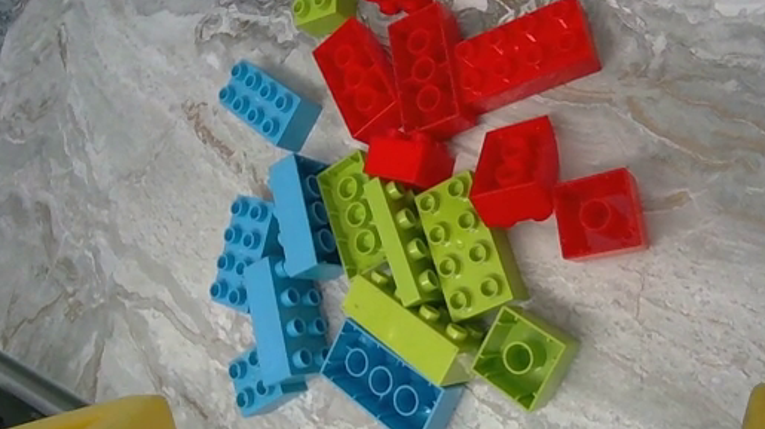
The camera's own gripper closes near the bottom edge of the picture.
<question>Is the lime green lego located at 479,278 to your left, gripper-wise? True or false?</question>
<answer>False</answer>
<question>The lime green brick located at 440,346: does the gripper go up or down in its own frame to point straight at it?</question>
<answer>Down</answer>
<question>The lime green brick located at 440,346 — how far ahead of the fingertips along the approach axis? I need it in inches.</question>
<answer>5.0 inches</answer>
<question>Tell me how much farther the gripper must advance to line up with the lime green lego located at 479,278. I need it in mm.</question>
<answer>147 millimetres</answer>
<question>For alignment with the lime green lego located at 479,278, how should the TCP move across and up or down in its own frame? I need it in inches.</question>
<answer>Right: 0.4 inches and down: 2.7 inches</answer>
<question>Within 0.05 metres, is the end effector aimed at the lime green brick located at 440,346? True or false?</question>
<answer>False</answer>
